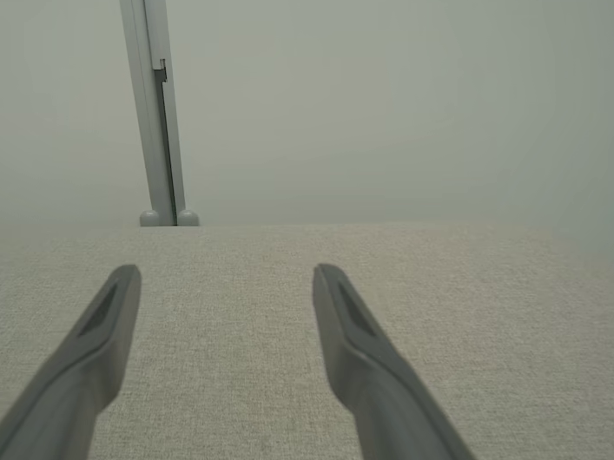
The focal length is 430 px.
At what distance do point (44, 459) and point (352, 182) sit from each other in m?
0.750

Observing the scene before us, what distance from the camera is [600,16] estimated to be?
0.700 meters

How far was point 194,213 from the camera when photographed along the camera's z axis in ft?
2.575

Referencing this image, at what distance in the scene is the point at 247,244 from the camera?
0.422 m

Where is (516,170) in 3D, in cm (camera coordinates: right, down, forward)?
(34.5, -10.0, 80.6)

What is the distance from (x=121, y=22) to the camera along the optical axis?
62.1 centimetres

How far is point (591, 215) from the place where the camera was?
0.863 metres

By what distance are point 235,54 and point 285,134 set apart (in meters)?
0.152

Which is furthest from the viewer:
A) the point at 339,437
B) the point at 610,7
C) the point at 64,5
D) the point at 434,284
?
the point at 610,7

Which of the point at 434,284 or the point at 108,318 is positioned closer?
the point at 108,318

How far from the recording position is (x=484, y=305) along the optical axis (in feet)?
1.154

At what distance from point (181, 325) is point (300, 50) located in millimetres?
517

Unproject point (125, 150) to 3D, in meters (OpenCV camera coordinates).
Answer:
(-0.319, -0.141, 0.713)

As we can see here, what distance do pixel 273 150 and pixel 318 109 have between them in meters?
0.099

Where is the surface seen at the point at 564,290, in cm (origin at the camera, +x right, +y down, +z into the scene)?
(20.0, 4.8, 38.2)

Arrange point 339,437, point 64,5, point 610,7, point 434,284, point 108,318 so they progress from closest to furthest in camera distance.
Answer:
point 108,318, point 339,437, point 434,284, point 64,5, point 610,7

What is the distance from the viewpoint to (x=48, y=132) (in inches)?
26.69

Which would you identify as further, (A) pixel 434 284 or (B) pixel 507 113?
(B) pixel 507 113

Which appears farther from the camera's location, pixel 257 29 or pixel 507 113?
pixel 507 113

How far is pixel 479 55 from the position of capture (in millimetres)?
708

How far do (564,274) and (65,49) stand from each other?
2.336 feet

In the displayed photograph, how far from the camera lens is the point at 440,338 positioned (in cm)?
31.1

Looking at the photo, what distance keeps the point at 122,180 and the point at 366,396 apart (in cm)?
75.4
